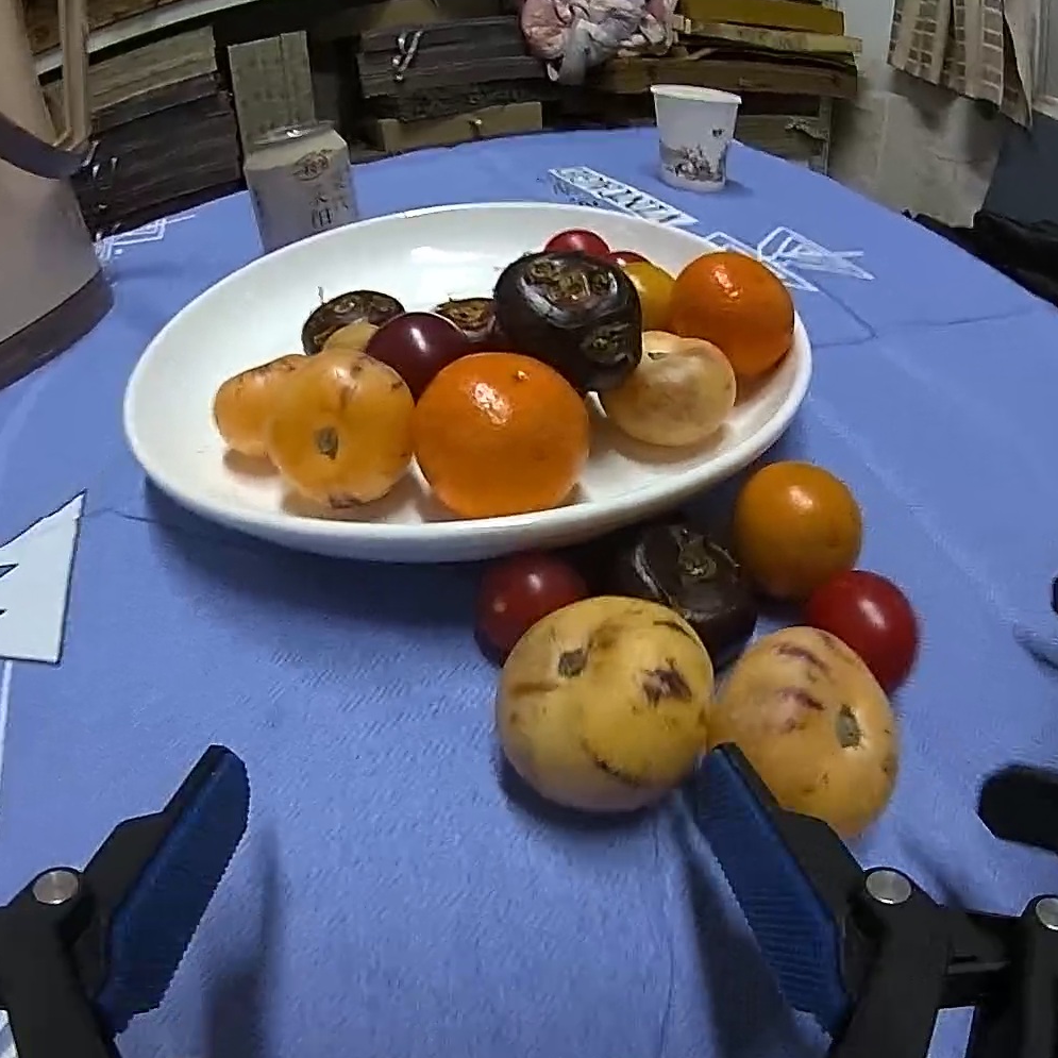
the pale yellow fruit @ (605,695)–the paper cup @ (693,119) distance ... 484 mm.
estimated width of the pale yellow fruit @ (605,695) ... 41 mm.
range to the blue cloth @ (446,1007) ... 110 mm.
